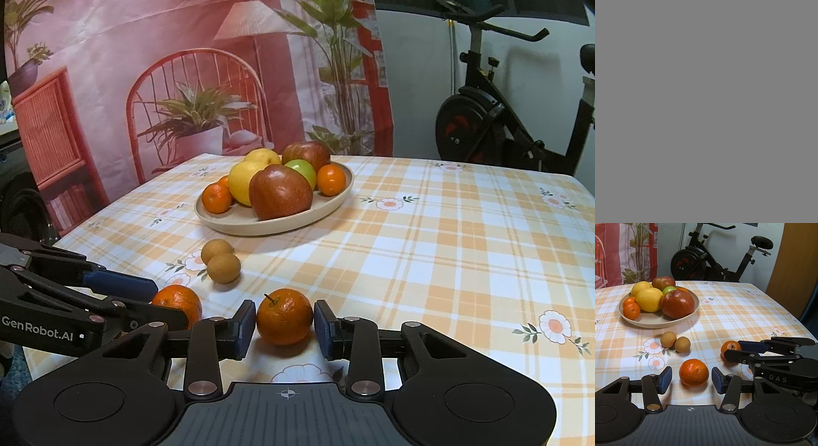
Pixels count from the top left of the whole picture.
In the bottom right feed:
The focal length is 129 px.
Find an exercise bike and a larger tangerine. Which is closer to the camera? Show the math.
Exercise bike: at (711, 264), depth ~ 112.2 cm
Larger tangerine: at (693, 372), depth ~ 15.8 cm
Comparison: 15.8 < 112.2
Closer: larger tangerine
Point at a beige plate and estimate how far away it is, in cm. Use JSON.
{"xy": [652, 324], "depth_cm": 22.4}
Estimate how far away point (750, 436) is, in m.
0.038
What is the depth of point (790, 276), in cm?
56.3
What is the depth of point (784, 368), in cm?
11.0
